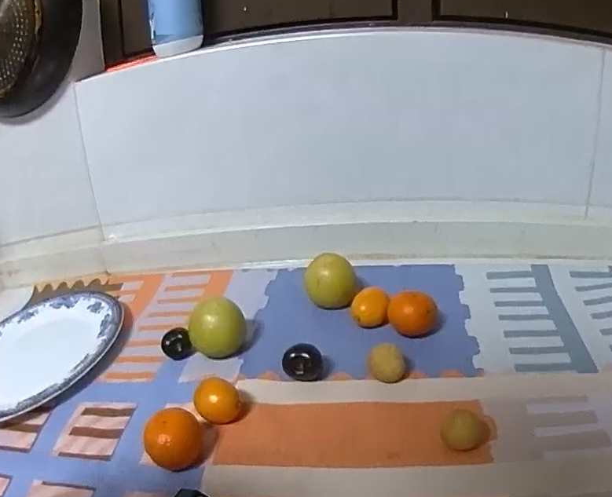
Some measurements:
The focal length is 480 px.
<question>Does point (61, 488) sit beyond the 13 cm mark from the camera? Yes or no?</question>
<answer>yes</answer>
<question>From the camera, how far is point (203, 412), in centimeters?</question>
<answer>about 31.6 cm</answer>
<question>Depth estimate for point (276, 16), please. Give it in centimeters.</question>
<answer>about 52.5 cm</answer>
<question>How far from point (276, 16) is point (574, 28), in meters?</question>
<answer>about 0.341 m</answer>
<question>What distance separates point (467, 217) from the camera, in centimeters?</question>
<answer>about 50.6 cm</answer>
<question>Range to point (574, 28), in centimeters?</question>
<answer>about 46.3 cm</answer>
